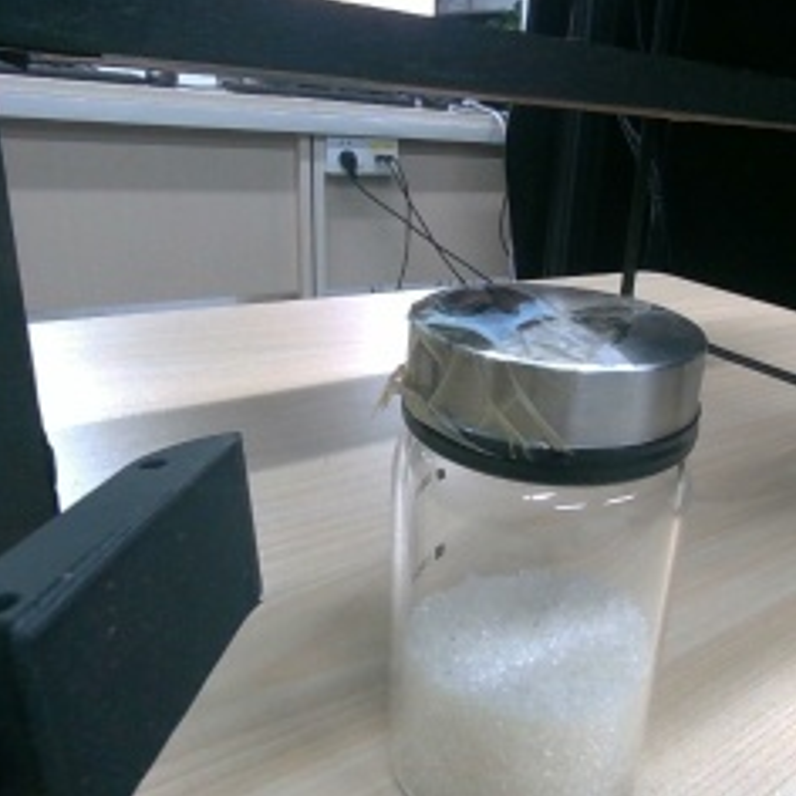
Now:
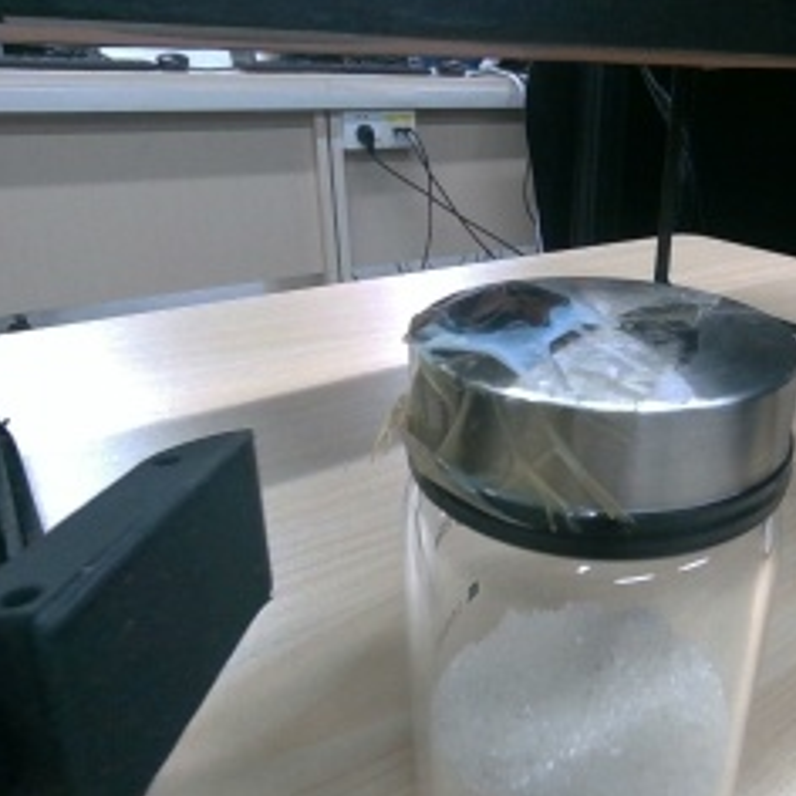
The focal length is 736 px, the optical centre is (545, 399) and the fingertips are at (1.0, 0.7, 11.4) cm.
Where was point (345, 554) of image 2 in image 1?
[326, 531]
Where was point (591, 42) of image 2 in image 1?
[569, 95]
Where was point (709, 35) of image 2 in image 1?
[670, 95]
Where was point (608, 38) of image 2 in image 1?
[584, 93]
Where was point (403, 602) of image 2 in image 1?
[383, 556]
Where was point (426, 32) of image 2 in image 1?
[429, 82]
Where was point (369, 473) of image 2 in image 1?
[345, 464]
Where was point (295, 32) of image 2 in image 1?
[321, 76]
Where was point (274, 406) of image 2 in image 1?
[256, 404]
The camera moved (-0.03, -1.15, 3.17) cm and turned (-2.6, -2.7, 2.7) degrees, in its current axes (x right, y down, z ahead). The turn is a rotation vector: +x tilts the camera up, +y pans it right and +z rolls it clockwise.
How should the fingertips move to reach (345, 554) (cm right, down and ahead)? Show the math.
Match in image 1: (326, 531)
Lens distortion: small
Corrected for the turn = (326, 531) rotated by (2.6, 2.7, -2.7) degrees = (370, 504)
Parallax in y = 504 - 554 = -50 px
Pixels from centre = 504 - 399 = 105 px
Depth = (focal length · move down - pixels from centre · move ahead) / parallax = (736 · (-1.15) - 105 · 3.17) / (-50) = (-846.4 - 332.85) / (-50) = -1179.25 / (-50) = 23.6 cm
Right of the camera = (x - centre x) · depth / focal length = (345 - 545) · 23.6 / 736 = -6.4 cm
Down from the camera = (y - centre y) · depth / focal length = (554 - 399) · 23.6 / 736 = 5.0 cm
From the fingertips = (right, down, depth) - fingertips = (-6.4, 5.0, 23.6) - (1.0, 0.7, 11.4) = (-7.4, 4.3, 12.2) cm
Between the fingers? no
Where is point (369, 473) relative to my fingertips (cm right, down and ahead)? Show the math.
Match in image 1: (345, 464)
Lens distortion: small
Corrected for the turn = (345, 464) rotated by (2.6, 2.7, -2.7) degrees = (385, 438)
Parallax in y = 438 - 473 = -35 px
Pixels from centre = 438 - 399 = 39 px
Depth = (focal length · move down - pixels from centre · move ahead) / parallax = (736 · (-1.15) - 39 · 3.17) / (-35) = (-846.4 - 123.63) / (-35) = -970.03 / (-35) = 27.7 cm
Right of the camera = (x - centre x) · depth / focal length = (369 - 545) · 27.7 / 736 = -6.6 cm
Down from the camera = (y - centre y) · depth / focal length = (473 - 399) · 27.7 / 736 = 2.8 cm
From the fingertips = (right, down, depth) - fingertips = (-6.6, 2.8, 27.7) - (1.0, 0.7, 11.4) = (-7.6, 2.1, 16.3) cm
Between the fingers? no
